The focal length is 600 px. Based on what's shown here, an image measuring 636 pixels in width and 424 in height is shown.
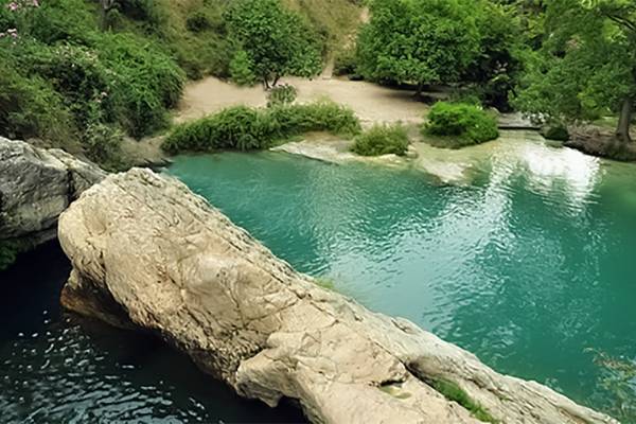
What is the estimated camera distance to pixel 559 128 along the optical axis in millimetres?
28703

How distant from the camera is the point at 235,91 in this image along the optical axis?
31953 millimetres

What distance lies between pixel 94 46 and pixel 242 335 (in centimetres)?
1943

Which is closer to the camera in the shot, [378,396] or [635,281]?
[378,396]

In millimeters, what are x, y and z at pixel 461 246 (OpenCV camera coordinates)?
(3793, 910, 15906)

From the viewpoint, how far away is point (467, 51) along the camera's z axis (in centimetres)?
3128

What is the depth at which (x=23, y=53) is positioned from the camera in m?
18.9

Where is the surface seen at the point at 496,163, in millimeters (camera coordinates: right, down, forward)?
(7112, -1920, 23984)

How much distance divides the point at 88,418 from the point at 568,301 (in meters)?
10.2

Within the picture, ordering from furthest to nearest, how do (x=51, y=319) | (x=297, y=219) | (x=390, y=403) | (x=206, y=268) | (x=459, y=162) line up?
(x=459, y=162) > (x=297, y=219) > (x=51, y=319) > (x=206, y=268) > (x=390, y=403)

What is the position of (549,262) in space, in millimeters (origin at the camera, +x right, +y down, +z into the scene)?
(5918, 1286, 15391)

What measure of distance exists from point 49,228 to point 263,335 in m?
7.65

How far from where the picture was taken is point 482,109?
95.7 ft

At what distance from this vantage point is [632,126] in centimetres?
2858

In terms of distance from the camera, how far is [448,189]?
20.6 meters

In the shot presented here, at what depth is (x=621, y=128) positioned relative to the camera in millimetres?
25422

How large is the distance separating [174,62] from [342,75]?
11.7 metres

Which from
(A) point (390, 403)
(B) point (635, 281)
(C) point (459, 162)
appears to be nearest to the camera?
(A) point (390, 403)

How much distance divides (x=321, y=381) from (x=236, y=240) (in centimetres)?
303

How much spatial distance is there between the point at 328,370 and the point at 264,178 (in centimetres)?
1366

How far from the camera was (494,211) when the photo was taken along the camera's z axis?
18.8 metres

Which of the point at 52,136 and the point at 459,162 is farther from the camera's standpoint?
the point at 459,162

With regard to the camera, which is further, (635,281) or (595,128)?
(595,128)
